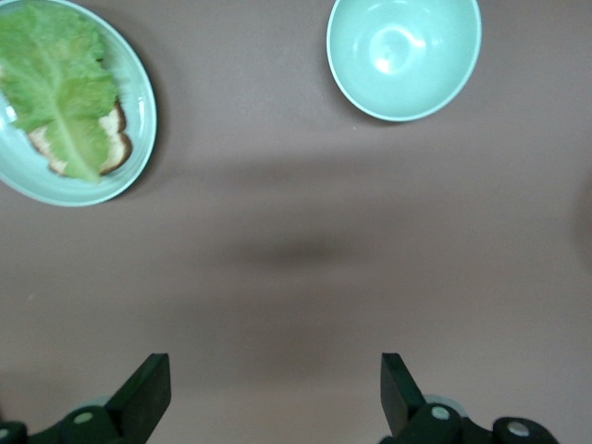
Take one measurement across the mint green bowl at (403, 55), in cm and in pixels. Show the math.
Physical span ~ 13.0 cm
Edges: (328, 60), (476, 60)
Span in the image = 476 - 328 = 148 px
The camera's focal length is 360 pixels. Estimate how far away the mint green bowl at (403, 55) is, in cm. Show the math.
Depth = focal length * physical span / span in the image = 360 * 13.0 / 148 = 31.6 cm
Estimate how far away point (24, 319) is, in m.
0.45
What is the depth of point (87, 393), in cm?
48.6
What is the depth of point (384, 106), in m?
0.34
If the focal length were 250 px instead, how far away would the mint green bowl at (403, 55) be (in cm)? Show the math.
Depth = focal length * physical span / span in the image = 250 * 13.0 / 148 = 22.0 cm
